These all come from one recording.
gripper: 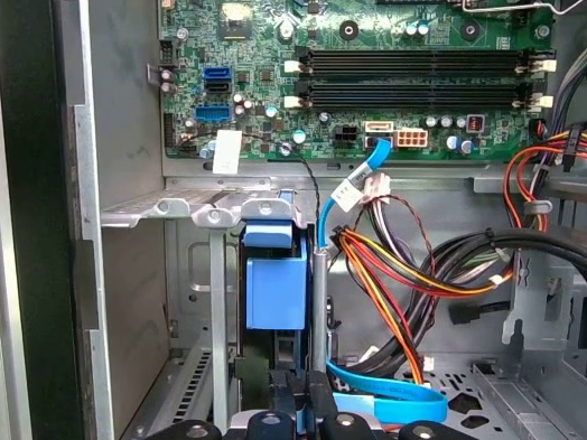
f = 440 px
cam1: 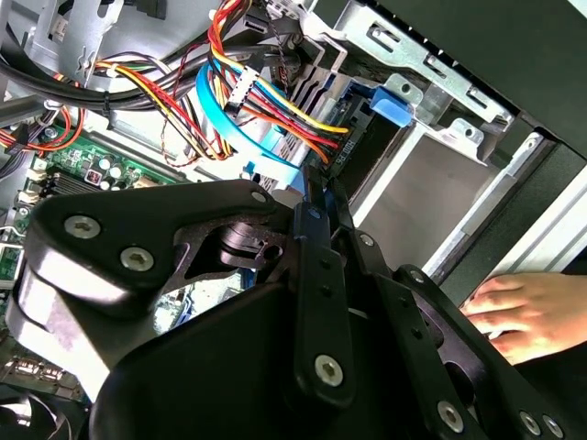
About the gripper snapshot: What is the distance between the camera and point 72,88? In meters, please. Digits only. 0.139
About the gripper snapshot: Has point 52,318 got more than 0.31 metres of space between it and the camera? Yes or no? No
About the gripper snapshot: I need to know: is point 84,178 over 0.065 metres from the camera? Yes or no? Yes
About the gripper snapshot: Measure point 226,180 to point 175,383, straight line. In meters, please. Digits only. 0.135
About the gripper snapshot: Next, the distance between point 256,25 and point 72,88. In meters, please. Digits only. 0.171
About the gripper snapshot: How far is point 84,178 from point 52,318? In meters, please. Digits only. 0.049
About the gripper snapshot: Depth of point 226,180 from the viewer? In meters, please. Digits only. 0.302
